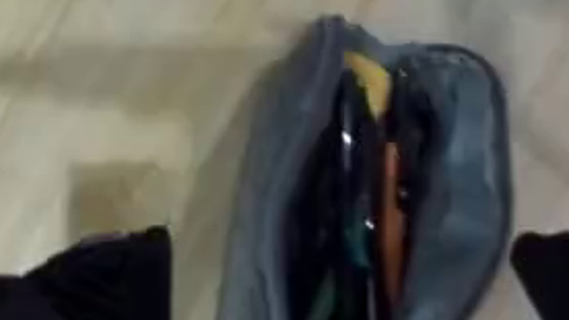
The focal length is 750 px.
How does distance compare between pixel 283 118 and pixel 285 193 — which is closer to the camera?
pixel 285 193

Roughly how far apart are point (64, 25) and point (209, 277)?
0.491 ft

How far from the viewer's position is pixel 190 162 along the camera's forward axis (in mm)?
384

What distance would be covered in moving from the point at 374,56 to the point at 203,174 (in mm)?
102

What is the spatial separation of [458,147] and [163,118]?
144 mm

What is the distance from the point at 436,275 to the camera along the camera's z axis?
31.9 cm

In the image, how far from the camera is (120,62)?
1.251ft

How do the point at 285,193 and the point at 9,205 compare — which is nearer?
the point at 285,193

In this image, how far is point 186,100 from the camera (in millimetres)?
385

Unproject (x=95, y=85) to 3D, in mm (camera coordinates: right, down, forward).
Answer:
(-97, -38, 379)

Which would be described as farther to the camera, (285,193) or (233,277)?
(233,277)

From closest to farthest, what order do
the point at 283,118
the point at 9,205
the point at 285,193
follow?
the point at 285,193, the point at 283,118, the point at 9,205

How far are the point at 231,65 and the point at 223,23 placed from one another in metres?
0.022

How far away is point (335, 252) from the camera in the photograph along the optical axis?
36.1 centimetres

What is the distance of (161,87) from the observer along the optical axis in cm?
38.4

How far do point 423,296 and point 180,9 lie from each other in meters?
0.186

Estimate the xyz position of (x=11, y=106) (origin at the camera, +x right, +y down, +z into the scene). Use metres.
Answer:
(-0.141, -0.028, 0.373)

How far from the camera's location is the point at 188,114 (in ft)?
1.263

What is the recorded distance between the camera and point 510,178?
31.3 centimetres

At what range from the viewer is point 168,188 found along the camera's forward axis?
1.255ft

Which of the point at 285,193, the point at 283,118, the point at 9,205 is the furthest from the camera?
the point at 9,205

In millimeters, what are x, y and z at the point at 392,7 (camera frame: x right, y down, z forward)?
(54, -78, 400)

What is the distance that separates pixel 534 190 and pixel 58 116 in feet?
0.812
